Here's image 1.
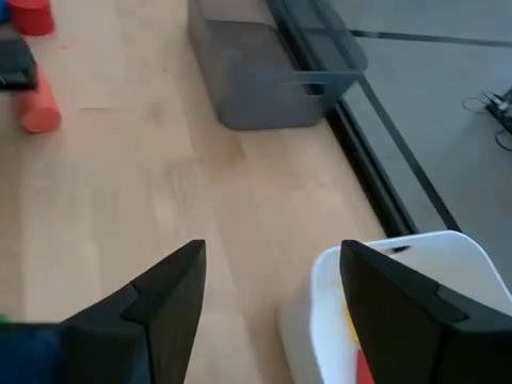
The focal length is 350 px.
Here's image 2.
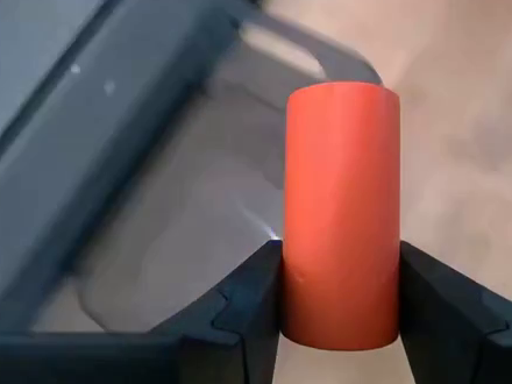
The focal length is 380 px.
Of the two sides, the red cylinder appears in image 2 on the right.
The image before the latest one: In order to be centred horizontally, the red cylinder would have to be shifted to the right.
